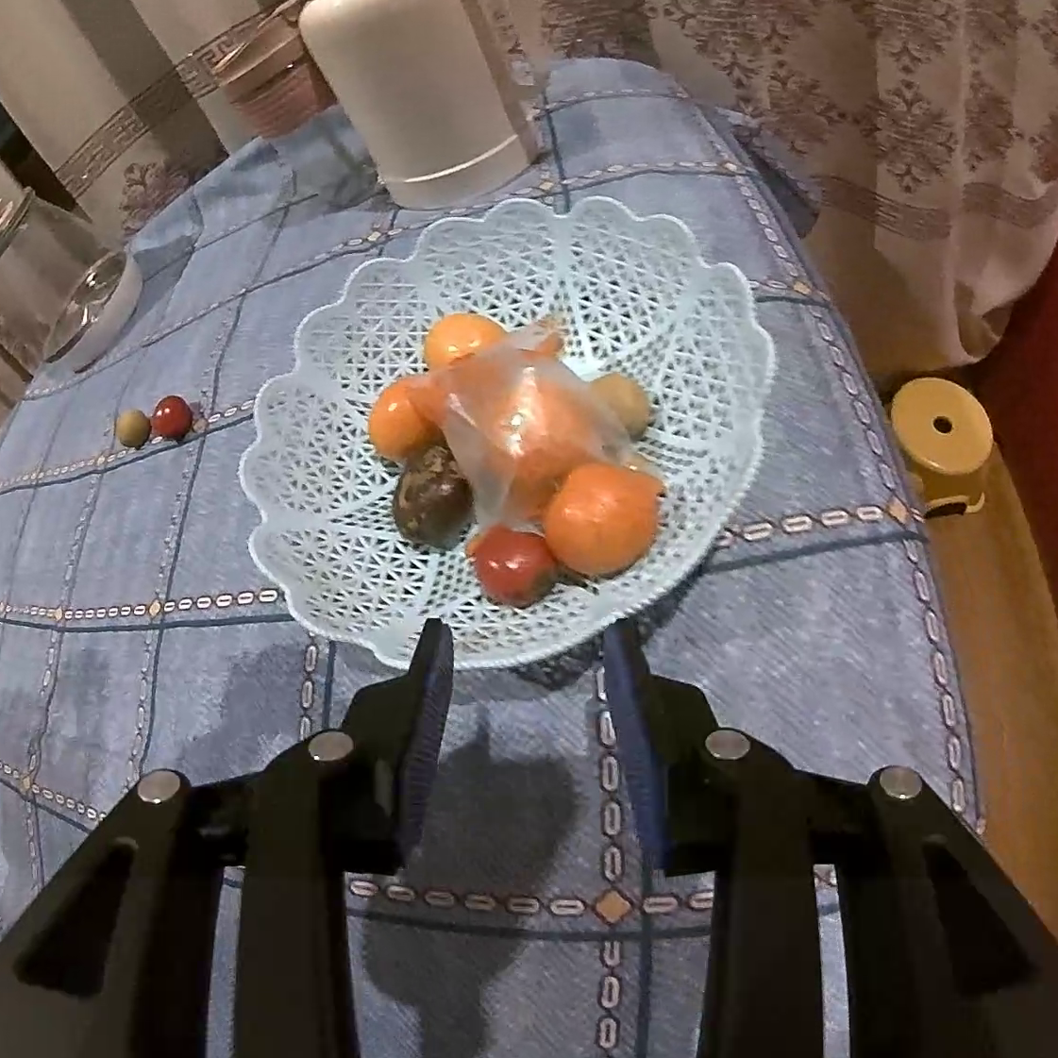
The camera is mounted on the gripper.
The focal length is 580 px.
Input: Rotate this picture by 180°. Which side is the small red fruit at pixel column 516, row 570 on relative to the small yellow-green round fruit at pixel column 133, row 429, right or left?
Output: Left.
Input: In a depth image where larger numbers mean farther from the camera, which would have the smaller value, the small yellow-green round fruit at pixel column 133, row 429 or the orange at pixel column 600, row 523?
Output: The orange.
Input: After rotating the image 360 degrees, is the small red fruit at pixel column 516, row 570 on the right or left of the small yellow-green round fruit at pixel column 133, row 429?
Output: Right.
